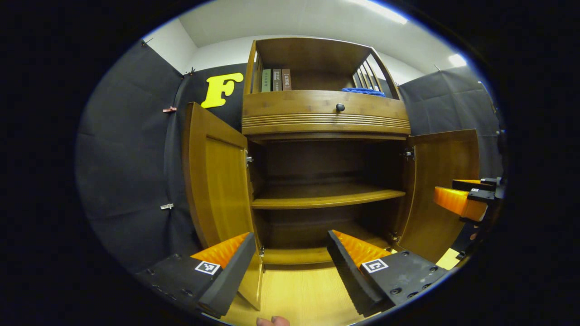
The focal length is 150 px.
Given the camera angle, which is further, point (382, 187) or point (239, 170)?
point (382, 187)

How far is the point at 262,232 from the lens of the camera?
0.512m

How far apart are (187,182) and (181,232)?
104.0 cm

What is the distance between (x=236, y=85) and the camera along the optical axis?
2.647 ft

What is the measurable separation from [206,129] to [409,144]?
55.0cm

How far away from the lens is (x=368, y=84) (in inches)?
22.86

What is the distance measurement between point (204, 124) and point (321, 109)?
0.339 m

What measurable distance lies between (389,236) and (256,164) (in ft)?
2.179

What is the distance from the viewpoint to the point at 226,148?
22.8 centimetres

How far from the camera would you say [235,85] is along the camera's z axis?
80.6 centimetres

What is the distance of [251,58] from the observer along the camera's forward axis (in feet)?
1.367

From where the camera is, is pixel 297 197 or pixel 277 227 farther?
pixel 277 227

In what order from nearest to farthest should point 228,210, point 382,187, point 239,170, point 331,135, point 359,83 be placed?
point 228,210, point 239,170, point 331,135, point 382,187, point 359,83

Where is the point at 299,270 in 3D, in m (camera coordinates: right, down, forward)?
(0.044, 0.498, 0.459)

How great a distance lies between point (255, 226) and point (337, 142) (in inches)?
23.61

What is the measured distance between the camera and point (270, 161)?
73.8cm

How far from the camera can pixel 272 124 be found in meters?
0.387

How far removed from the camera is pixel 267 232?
24.82 inches

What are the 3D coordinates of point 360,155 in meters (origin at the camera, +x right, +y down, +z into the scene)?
(0.392, -0.062, 0.728)

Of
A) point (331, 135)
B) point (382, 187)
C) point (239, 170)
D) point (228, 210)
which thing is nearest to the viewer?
point (228, 210)

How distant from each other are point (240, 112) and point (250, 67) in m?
0.423

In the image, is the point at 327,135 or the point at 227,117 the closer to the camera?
the point at 327,135

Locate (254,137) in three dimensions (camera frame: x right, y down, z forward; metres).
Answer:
(-0.100, -0.092, 0.401)
